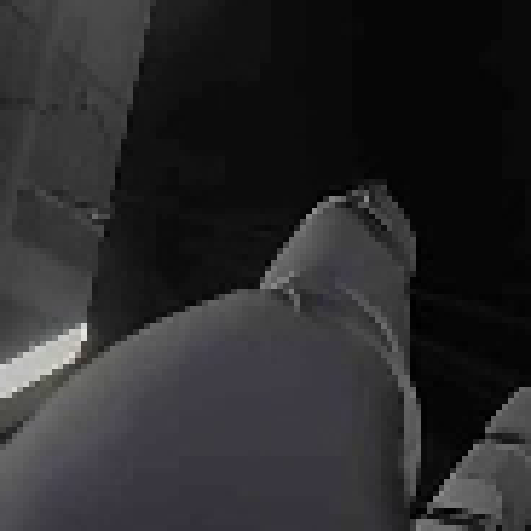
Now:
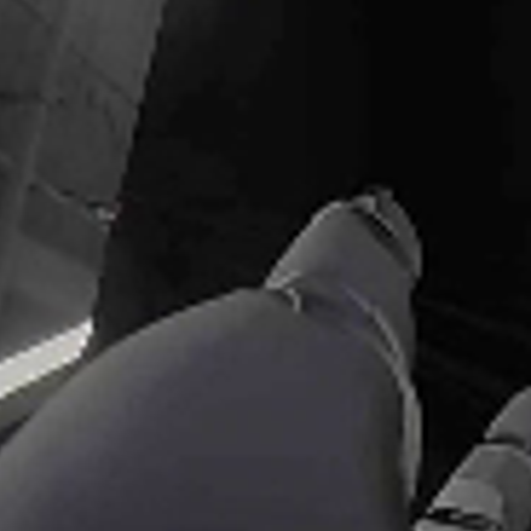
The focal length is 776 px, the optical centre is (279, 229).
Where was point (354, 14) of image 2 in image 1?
[343, 6]
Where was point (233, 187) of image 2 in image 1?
[226, 183]
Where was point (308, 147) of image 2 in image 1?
[300, 140]
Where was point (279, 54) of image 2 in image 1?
[269, 49]
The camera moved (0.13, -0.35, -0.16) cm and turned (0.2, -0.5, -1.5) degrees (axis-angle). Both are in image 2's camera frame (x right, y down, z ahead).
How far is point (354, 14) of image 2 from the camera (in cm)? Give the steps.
Match in image 1: (343, 6)
Lens distortion: too large to triangulate
Estimated depth ≈ 168.4 cm
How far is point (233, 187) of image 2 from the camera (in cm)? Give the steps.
Match in image 1: (226, 183)
Lens distortion: too large to triangulate
Estimated depth ≈ 178.5 cm
